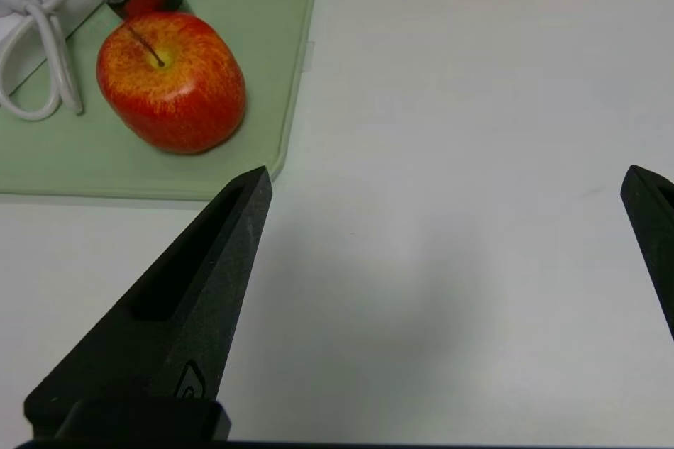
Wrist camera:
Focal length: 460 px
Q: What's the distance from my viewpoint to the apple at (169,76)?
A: 24.8 cm.
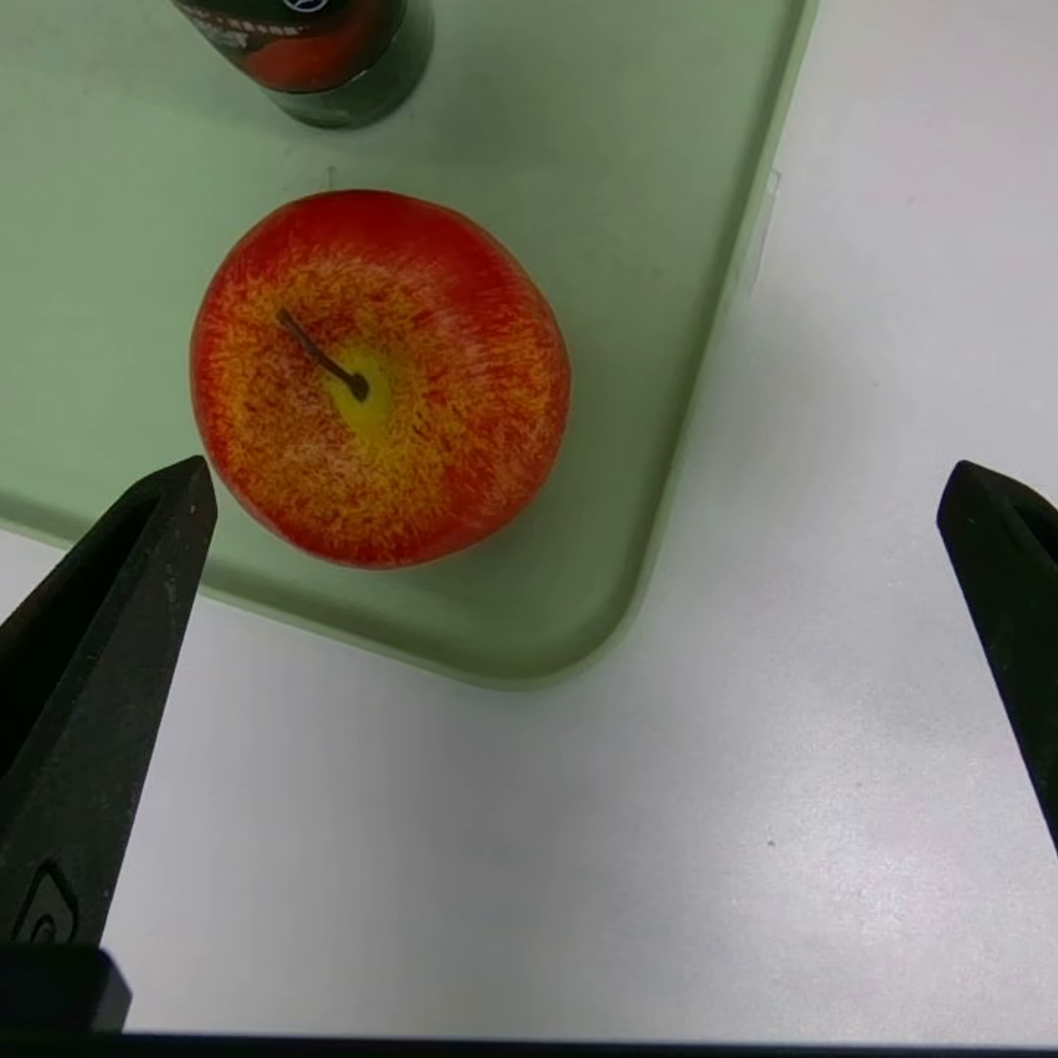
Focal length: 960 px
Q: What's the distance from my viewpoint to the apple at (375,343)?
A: 18.2 cm.
